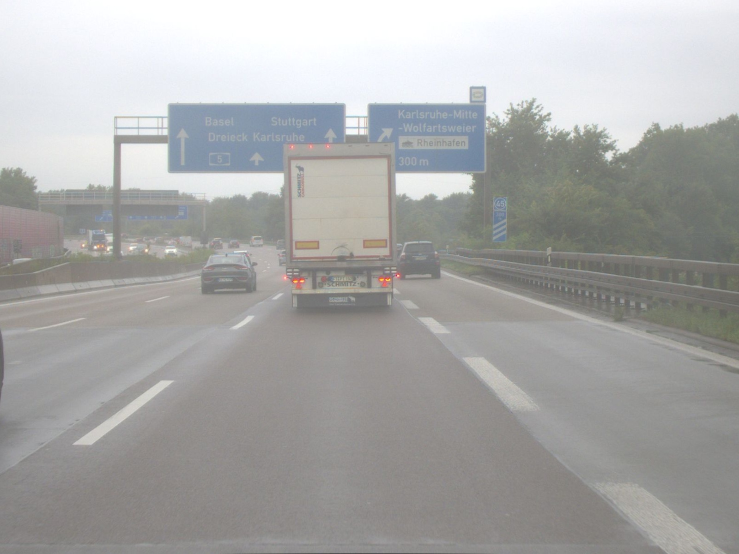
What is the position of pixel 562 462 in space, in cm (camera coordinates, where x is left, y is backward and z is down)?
(-140, -1153, 134)

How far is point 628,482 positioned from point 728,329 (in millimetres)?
15044

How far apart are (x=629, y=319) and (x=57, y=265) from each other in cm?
3451

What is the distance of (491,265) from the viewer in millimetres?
72317

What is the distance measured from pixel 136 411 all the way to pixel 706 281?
16.6 meters

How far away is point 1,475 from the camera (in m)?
10.8

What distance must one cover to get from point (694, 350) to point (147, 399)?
9.90 metres

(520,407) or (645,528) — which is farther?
(520,407)

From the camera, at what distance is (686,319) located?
2827 cm

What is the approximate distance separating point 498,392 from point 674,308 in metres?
14.3

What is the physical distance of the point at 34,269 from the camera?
2145 inches

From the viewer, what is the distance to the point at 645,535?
8522mm

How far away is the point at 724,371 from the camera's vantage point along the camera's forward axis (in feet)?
63.8

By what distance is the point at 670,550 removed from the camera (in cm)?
818

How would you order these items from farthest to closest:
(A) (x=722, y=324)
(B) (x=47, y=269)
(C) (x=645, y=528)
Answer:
(B) (x=47, y=269)
(A) (x=722, y=324)
(C) (x=645, y=528)

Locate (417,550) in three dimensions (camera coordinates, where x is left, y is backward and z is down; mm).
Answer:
(-246, -8059, 1384)

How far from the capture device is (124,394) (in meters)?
17.0

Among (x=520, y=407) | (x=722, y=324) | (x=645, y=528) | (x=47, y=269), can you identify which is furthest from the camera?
(x=47, y=269)

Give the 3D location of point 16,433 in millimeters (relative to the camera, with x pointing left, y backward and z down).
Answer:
(2967, -13268, 1309)

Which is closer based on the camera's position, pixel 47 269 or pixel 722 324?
pixel 722 324

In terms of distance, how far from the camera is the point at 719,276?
27795 millimetres

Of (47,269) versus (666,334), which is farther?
(47,269)

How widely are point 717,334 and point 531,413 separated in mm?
11069
